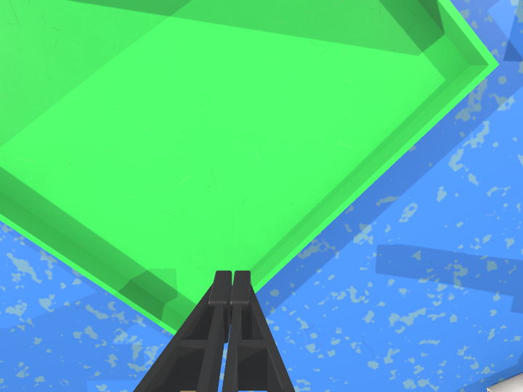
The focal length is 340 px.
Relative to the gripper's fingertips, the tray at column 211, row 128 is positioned 1.1 centimetres left, 5.2 centimetres up and 3.7 centimetres forward.
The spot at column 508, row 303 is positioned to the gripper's right.
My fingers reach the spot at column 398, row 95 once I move 6.5 centimetres right, 6.5 centimetres up and 3.9 centimetres forward.
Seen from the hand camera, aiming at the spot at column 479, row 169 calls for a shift up.
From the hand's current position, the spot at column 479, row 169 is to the right.
